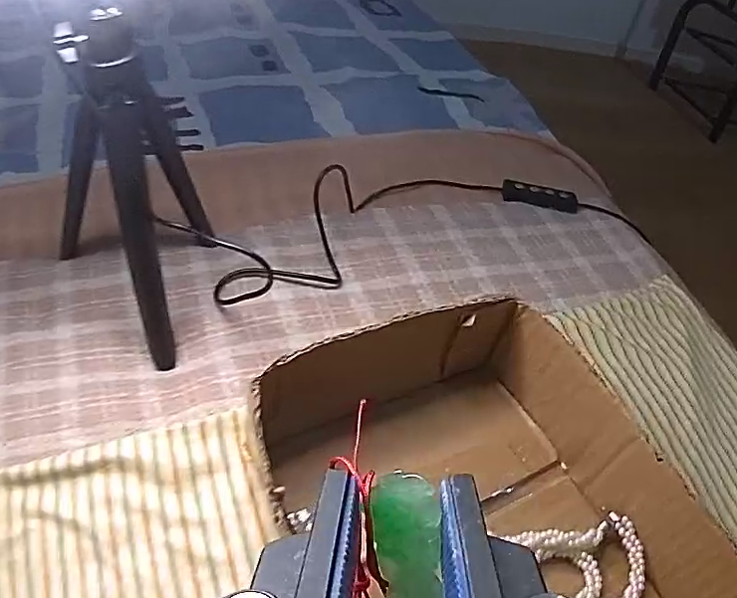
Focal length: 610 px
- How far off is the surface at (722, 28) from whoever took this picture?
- ~178.3 centimetres.
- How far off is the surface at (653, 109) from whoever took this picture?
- ~167.7 centimetres.
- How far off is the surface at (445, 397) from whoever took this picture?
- ~35.5 centimetres.
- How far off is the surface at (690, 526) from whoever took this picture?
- ~26.4 centimetres.
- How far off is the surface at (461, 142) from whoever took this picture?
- ~58.9 centimetres.
